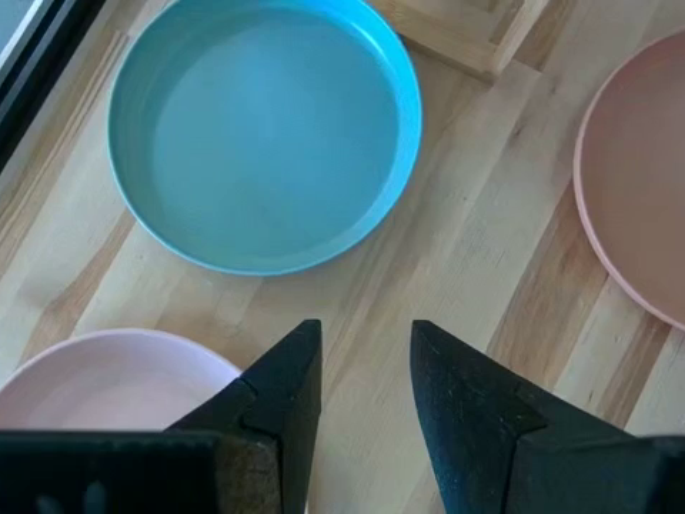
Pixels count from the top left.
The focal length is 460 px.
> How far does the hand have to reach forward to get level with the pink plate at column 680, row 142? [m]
about 0.189 metres
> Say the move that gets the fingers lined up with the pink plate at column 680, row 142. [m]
0.201 metres to the right, 0.028 metres up
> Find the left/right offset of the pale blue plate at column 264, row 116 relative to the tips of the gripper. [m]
0.052 metres to the left
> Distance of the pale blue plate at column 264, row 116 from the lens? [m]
about 0.291 metres
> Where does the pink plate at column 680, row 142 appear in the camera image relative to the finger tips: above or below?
above
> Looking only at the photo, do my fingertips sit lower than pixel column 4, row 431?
no
